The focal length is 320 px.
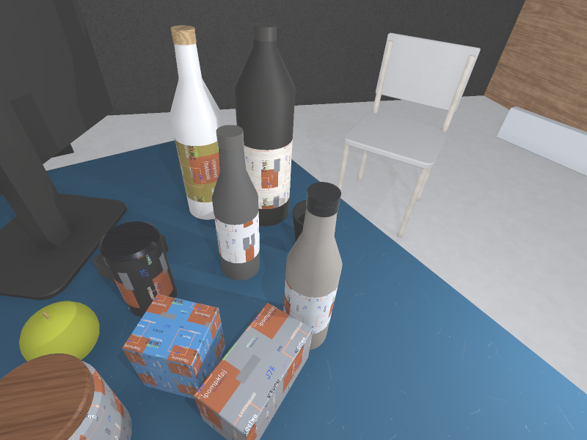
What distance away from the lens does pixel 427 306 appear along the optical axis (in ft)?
1.56

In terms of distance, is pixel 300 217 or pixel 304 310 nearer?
pixel 304 310

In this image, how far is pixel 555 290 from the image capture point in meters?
1.52

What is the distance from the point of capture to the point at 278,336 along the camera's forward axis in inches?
13.86

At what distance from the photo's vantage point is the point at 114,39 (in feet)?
7.61

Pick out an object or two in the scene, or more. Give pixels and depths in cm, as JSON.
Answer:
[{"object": "bottle", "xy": [315, 263], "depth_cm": 31.7}, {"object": "box", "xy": [176, 345], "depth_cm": 31.9}, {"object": "can", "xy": [138, 264], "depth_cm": 37.0}]

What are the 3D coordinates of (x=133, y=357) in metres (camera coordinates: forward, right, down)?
(0.324, -0.159, 0.137)

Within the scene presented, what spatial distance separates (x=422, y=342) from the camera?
0.43 meters

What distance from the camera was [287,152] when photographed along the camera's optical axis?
51.1 centimetres

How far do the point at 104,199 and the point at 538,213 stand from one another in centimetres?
227.6

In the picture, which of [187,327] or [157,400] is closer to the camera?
[187,327]

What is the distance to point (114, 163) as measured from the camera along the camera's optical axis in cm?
71.5

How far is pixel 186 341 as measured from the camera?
12.71 inches

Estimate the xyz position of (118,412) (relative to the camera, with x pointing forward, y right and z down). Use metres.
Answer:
(0.307, -0.166, 0.183)

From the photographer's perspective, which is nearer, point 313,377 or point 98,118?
point 313,377

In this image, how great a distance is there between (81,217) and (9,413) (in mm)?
389

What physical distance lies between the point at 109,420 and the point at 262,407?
0.441 ft

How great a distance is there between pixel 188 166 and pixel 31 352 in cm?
30.9
